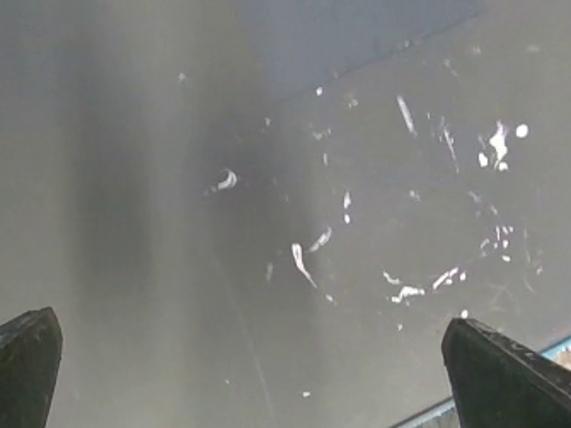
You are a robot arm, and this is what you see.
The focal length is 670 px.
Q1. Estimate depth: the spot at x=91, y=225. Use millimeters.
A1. Around 216 millimeters.

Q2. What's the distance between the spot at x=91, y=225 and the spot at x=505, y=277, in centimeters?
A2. Around 14.6 centimeters.

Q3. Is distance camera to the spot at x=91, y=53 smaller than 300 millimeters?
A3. Yes.

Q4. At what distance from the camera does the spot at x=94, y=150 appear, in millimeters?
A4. Around 214 millimeters.

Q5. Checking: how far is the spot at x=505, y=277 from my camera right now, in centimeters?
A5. Around 24.1 centimeters.

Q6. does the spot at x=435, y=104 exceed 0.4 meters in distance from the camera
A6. No.

